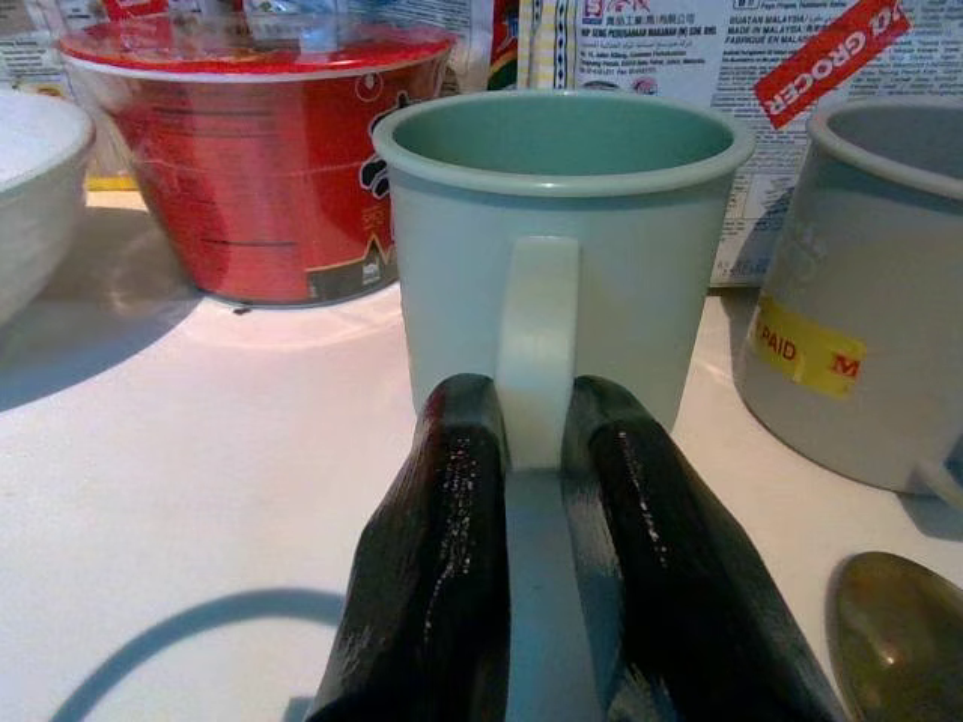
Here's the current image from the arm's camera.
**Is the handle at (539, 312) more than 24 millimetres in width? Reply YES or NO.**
NO

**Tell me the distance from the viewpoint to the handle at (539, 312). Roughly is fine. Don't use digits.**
ninety-eight millimetres

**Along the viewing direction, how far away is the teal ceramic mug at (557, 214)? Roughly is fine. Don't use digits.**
one hundred eight millimetres

